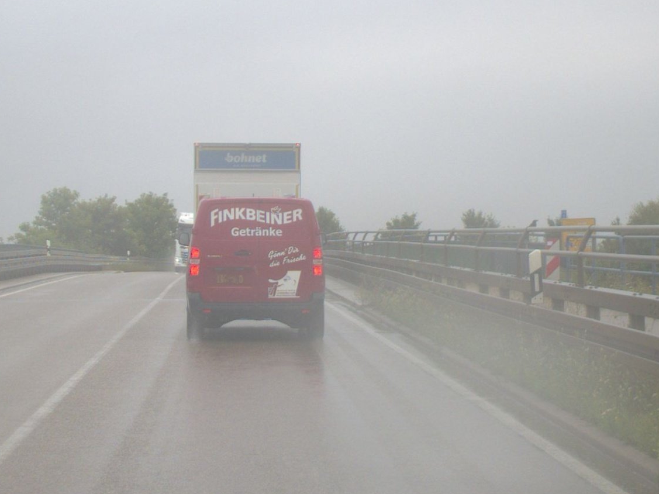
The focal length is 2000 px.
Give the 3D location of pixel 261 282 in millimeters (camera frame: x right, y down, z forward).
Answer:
(-884, 446, 25805)

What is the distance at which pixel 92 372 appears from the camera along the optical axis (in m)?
20.1

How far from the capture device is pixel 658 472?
12061 mm

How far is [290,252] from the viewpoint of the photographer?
2571cm

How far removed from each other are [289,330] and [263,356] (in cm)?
48

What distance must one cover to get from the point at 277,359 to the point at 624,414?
908 centimetres

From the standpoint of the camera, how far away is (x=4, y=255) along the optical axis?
5401 centimetres

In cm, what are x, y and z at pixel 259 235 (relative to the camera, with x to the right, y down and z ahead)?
(-89, -14, 2557)

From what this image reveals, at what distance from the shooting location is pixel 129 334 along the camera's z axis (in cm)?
2726

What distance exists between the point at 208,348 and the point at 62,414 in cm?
931

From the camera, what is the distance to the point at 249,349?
2554 cm

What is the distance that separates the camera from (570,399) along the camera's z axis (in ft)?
53.1

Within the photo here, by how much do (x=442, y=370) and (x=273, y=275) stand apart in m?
5.30

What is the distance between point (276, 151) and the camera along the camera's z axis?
47.0 metres

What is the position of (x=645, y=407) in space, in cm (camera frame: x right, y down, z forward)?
(238, 120, 1518)

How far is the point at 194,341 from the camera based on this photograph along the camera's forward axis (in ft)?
84.8

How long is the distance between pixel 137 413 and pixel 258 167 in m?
31.0
